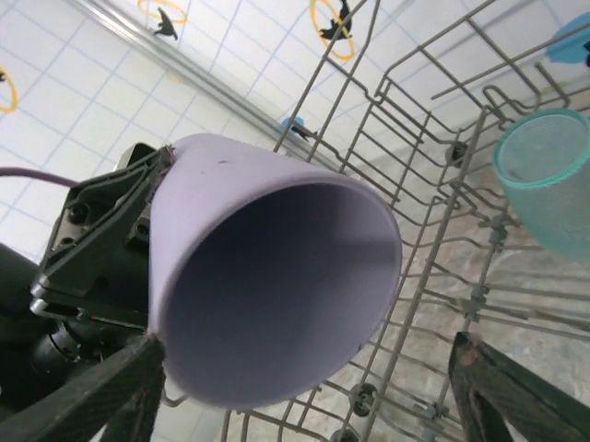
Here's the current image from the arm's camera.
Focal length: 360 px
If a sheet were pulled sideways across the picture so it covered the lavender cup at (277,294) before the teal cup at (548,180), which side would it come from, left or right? left
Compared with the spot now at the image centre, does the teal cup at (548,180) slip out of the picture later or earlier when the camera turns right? later
